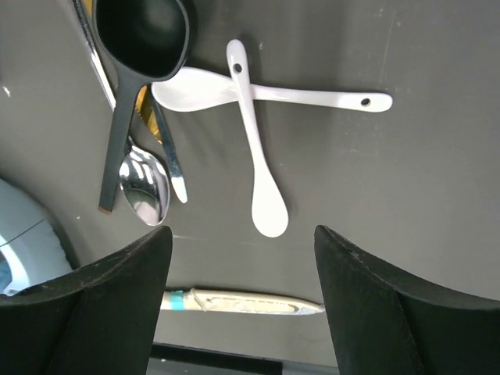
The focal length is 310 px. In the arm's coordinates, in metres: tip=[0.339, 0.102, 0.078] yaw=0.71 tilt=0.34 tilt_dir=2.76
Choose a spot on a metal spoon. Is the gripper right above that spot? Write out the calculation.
Metal spoon: at (145, 196)
Going straight down, the gripper lands at: (258, 173)
Error right in the image: about -0.076 m
Error up in the image: about -0.021 m
Image right, in the arm's axes = (cos(yaw), sin(yaw)) = (cos(0.71), sin(0.71)) = (0.758, 0.652)
Image up, in the arm's axes = (-sin(yaw), cos(yaw)) = (-0.652, 0.758)
Move = error right * image right + error up * image up = -0.076 * (0.758, 0.652) + (-0.021) * (-0.652, 0.758) = (-0.044, -0.065) m
Target = tip + move = (0.339, 0.102) + (-0.044, -0.065) = (0.295, 0.037) m
Distance to move = sqrt((-0.044)^2 + (-0.065)^2) = 0.078 m
Lined up (within 0.02 m)? 0.078 >= 0.02, so no
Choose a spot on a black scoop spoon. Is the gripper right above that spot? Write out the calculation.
Black scoop spoon: at (144, 31)
Going straight down, the gripper lands at: (258, 173)
Error right in the image: about -0.057 m
Error up in the image: about 0.082 m
Image right, in the arm's axes = (cos(yaw), sin(yaw)) = (cos(0.71), sin(0.71)) = (0.758, 0.652)
Image up, in the arm's axes = (-sin(yaw), cos(yaw)) = (-0.652, 0.758)
Move = error right * image right + error up * image up = -0.057 * (0.758, 0.652) + 0.082 * (-0.652, 0.758) = (-0.097, 0.025) m
Target = tip + move = (0.339, 0.102) + (-0.097, 0.025) = (0.242, 0.127) m
Distance to move = sqrt((-0.097)^2 + 0.025^2) = 0.100 m
Lined up (within 0.02 m)? 0.100 >= 0.02, so no
